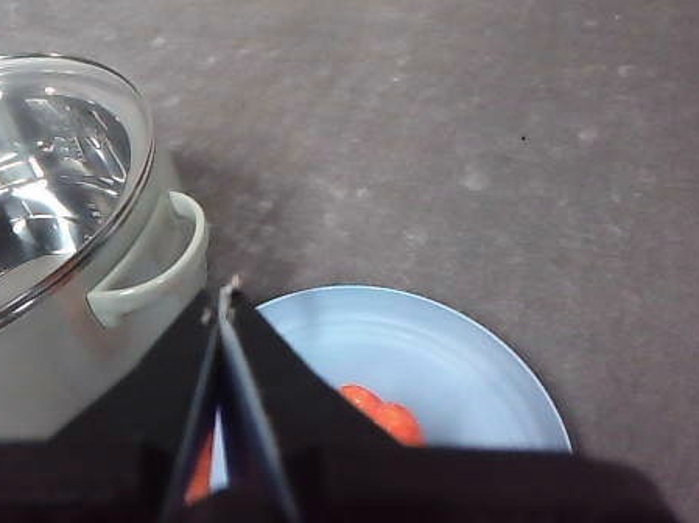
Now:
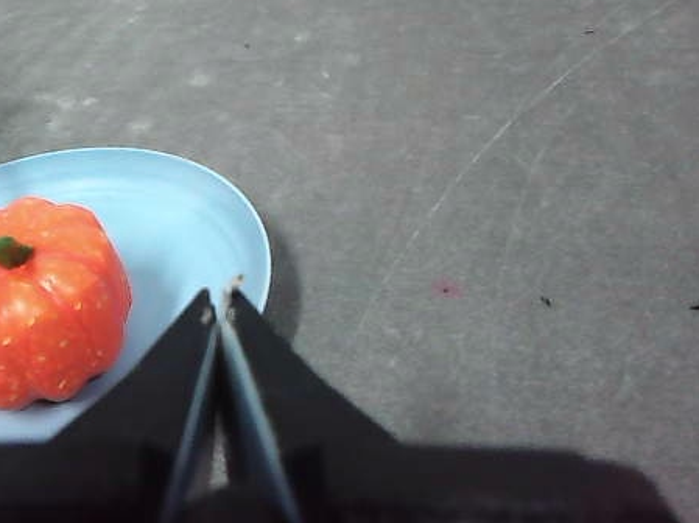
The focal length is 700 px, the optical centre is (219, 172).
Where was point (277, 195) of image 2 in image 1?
[569, 365]
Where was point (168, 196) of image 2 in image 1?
[459, 354]
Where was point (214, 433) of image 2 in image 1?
on the gripper
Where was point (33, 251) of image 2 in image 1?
hidden
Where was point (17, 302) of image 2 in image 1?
hidden
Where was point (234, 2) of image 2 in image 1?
[506, 67]
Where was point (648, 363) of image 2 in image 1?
out of view
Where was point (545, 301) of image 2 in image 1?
out of view
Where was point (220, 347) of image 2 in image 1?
on the gripper
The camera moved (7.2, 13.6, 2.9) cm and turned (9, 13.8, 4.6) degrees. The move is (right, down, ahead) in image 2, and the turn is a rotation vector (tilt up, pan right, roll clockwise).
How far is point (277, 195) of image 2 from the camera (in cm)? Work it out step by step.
In image 1: (569, 365)
Lens distortion: small
Corrected for the turn = (569, 365) rotated by (-9, -13.8, -4.6) degrees = (407, 445)
Shift in y = 445 - 195 = 250 px
Pixels from centre = 445 - 172 = 273 px
Depth = (focal length * move down - pixels from centre * move ahead) / shift = (700 * 13.6 - 273 * 2.9) / 250 = (9520 - 791.7) / 250 = 8728.3 / 250 = 34.9 cm
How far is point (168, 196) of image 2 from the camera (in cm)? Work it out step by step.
In image 1: (459, 354)
Lens distortion: small
Corrected for the turn = (459, 354) rotated by (-9, -13.8, -4.6) degrees = (307, 450)
Shift in y = 450 - 196 = 254 px
Pixels from centre = 450 - 172 = 278 px
Depth = (focal length * move down - pixels from centre * move ahead) / shift = (700 * 13.6 - 278 * 2.9) / 254 = (9520 - 806.2) / 254 = 8713.8 / 254 = 34.3 cm
